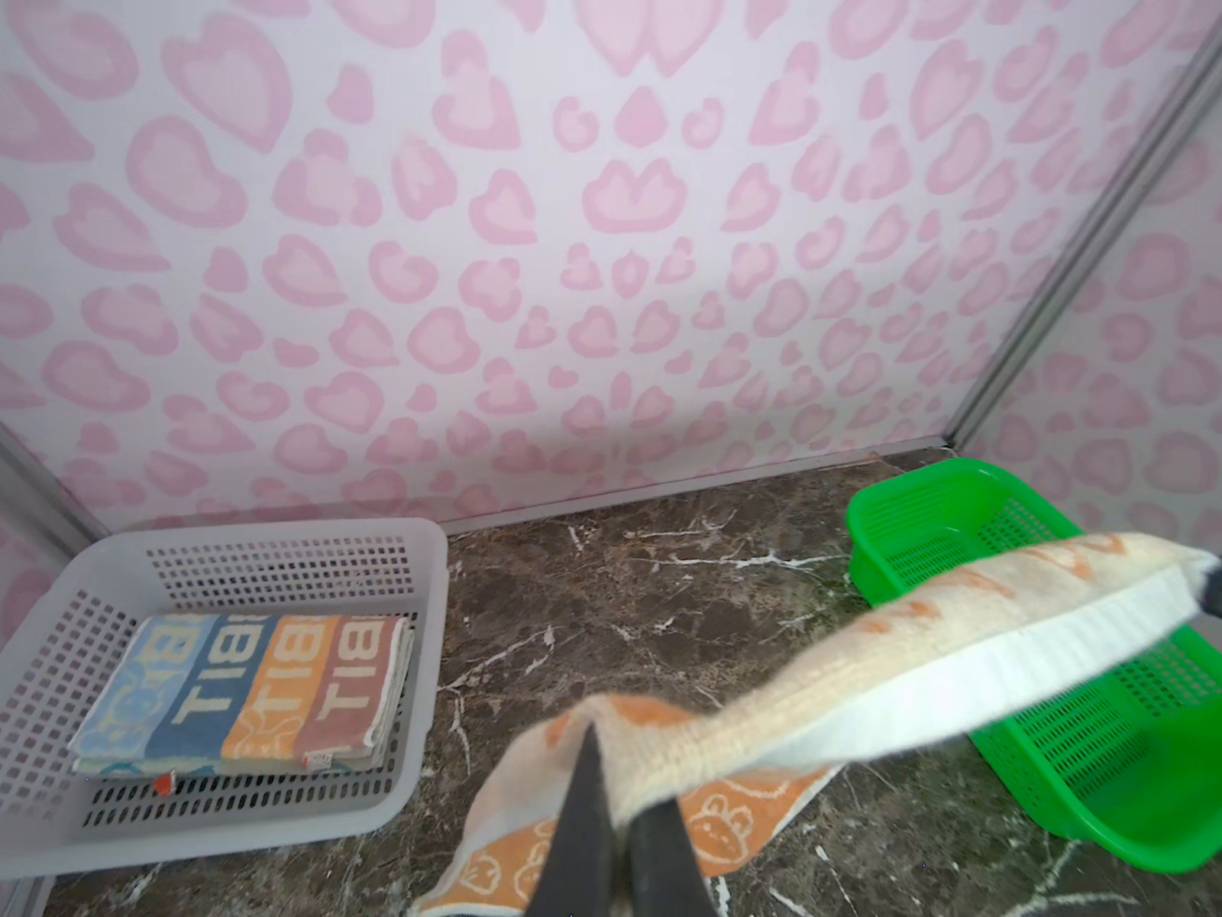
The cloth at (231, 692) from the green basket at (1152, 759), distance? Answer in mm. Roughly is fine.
912

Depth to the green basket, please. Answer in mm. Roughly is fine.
524

